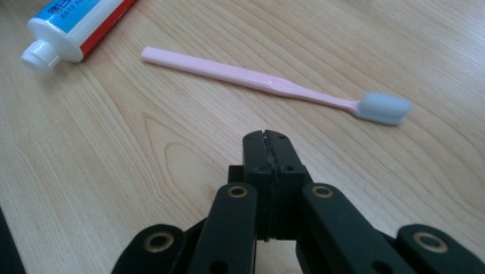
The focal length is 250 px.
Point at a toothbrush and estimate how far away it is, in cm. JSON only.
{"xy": [382, 109], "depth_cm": 14.8}
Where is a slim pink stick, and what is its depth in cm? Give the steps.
Position in the image: (263, 82)
Opposite edges: (143, 51), (356, 106)
Size in pixels = sqrt((356 - 143)^2 + (106 - 51)^2) = 220 px
True size: about 15.8 cm
Distance = focal length * true size / size in pixels = 250 * 15.8 / 220 = 18.0 cm
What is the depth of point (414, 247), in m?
0.053
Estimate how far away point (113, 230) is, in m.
0.139
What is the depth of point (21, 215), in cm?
14.7
